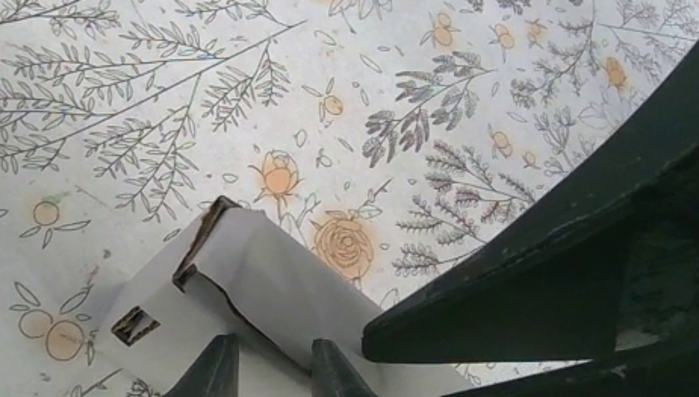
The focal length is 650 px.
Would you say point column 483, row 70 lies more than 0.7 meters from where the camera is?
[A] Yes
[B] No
B
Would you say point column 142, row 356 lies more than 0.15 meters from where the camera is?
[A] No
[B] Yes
B
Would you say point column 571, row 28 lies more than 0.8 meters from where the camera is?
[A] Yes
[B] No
B
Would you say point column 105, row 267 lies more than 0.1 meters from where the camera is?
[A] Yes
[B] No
A
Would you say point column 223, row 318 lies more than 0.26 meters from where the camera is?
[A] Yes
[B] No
B
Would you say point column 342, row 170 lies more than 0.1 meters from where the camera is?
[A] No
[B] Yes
B
